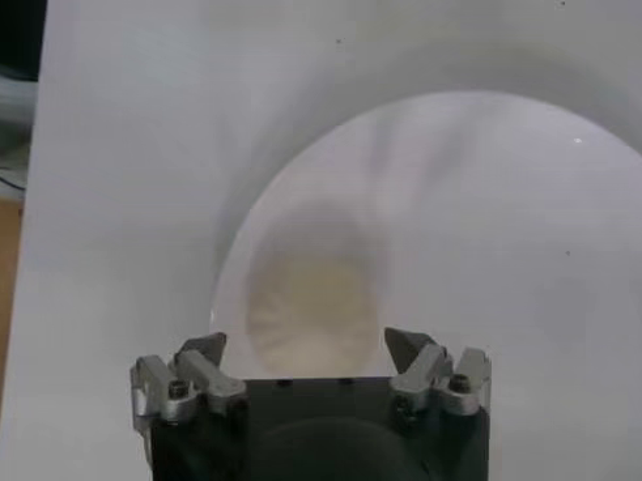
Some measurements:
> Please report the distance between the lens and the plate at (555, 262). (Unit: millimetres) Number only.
288
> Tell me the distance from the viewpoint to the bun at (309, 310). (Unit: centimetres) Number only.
28.1
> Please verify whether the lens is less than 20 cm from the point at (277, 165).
No.
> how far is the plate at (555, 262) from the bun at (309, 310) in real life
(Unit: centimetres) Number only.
16.3
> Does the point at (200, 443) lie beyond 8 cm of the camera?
Yes.
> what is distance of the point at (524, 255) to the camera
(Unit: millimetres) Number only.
289
